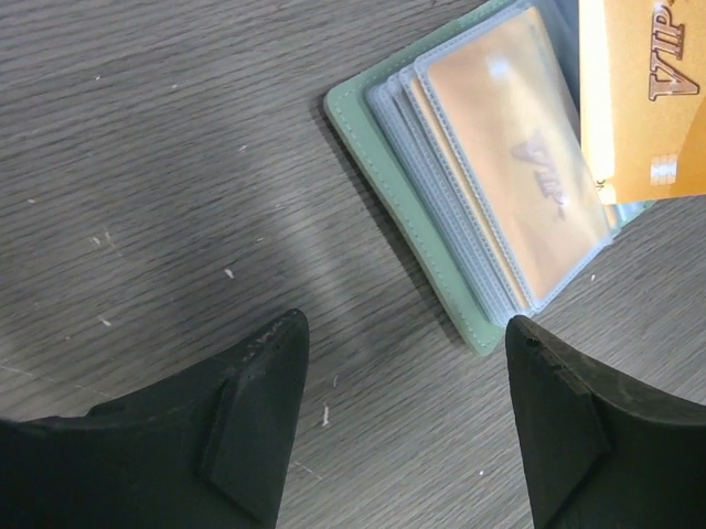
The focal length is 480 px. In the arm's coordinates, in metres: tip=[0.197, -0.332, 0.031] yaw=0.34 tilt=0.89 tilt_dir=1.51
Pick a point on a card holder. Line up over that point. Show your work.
Card holder: at (409, 222)
Spot straight below the gripper: (385, 316)
Gap right in the picture ≈ 0.004 m
Gap up in the picture ≈ 0.033 m
Picture right, in the arm's axes = (cos(yaw), sin(yaw)) = (cos(0.34), sin(0.34)) = (0.943, 0.333)
Picture up, in the arm's axes = (-sin(yaw), cos(yaw)) = (-0.333, 0.943)
Move = gap right × picture right + gap up × picture up = 0.004 × (0.943, 0.333) + 0.033 × (-0.333, 0.943) = (-0.007, 0.032) m
Goal = tip + move = (0.197, -0.332) + (-0.007, 0.032) = (0.190, -0.300) m
Distance to move = √((-0.007)² + 0.032²) = 0.033 m
Lined up before moving (within 0.02 m)? 0.033 ≥ 0.02, so no
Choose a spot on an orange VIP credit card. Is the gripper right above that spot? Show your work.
Orange VIP credit card: at (673, 88)
Spot straight below the gripper: (385, 316)
Gap right in the picture ≈ 0.084 m
Gap up in the picture ≈ 0.076 m
Picture right, in the arm's axes = (cos(yaw), sin(yaw)) = (cos(0.34), sin(0.34)) = (0.943, 0.333)
Picture up, in the arm's axes = (-sin(yaw), cos(yaw)) = (-0.333, 0.943)
Move = gap right × picture right + gap up × picture up = 0.084 × (0.943, 0.333) + 0.076 × (-0.333, 0.943) = (0.054, 0.100) m
Goal = tip + move = (0.197, -0.332) + (0.054, 0.100) = (0.251, -0.232) m
Distance to move = √(0.054² + 0.100²) = 0.114 m
Lined up (within 0.02 m)? 0.114 ≥ 0.02, so no
